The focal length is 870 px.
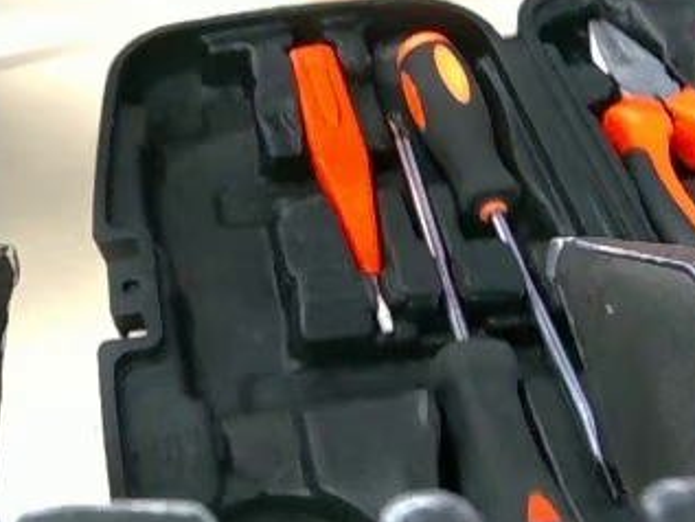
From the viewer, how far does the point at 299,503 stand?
0.201 meters

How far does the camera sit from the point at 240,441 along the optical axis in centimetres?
21.0

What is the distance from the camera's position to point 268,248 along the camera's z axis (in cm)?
26.0

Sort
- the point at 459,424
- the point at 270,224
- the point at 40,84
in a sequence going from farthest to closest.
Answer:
the point at 40,84, the point at 270,224, the point at 459,424

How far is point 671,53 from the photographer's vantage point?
31.0 cm

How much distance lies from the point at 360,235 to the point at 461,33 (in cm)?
10.3

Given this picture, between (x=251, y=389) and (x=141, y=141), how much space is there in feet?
0.296

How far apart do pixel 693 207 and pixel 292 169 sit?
11.7 cm

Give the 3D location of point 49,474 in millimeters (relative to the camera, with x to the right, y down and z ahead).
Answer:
(-76, 55, 214)

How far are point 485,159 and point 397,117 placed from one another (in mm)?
34

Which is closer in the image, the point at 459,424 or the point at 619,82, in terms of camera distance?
the point at 459,424

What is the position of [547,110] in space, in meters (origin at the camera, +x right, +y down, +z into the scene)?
(0.062, -0.048, 0.285)

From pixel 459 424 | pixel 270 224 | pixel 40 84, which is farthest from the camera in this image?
pixel 40 84

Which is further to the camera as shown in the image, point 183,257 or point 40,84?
point 40,84

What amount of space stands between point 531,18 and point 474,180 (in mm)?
86

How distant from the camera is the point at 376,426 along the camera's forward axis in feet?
0.699

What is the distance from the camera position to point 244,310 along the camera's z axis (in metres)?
0.246

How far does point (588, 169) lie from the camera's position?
0.877 ft

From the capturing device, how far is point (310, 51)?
0.301m

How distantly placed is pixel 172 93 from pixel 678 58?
17.3 cm

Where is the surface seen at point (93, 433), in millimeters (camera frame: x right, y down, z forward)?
(-67, 45, 223)

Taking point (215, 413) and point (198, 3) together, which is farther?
point (198, 3)

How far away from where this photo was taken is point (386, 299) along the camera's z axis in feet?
0.792
